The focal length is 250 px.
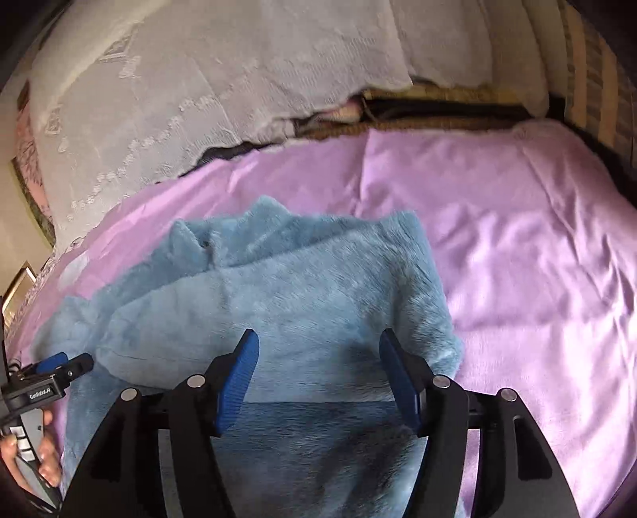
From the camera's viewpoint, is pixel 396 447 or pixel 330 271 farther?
pixel 330 271

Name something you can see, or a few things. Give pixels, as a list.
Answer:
- white lace cover (191, 100)

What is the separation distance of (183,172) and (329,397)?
74.8 cm

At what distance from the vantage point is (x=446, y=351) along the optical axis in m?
0.106

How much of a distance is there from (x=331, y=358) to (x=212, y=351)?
80mm

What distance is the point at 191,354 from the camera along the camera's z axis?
14.6 cm

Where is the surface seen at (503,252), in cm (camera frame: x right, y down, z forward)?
(16.2, -1.7, 17.3)

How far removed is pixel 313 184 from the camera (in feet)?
1.086

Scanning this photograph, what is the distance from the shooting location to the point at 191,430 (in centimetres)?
5.1

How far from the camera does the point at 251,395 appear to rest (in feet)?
0.397

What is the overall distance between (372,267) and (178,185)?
1.651 ft

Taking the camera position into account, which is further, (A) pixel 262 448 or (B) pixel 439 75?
(B) pixel 439 75

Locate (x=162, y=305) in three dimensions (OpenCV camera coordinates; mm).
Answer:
(-145, 32, 192)

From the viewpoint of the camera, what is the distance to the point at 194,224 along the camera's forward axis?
11.05 inches

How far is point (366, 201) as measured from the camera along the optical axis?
273 mm

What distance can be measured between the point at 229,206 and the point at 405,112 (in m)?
0.440

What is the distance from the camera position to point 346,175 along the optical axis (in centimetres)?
31.7

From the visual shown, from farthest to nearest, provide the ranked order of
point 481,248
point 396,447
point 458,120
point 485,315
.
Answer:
point 458,120 → point 481,248 → point 485,315 → point 396,447
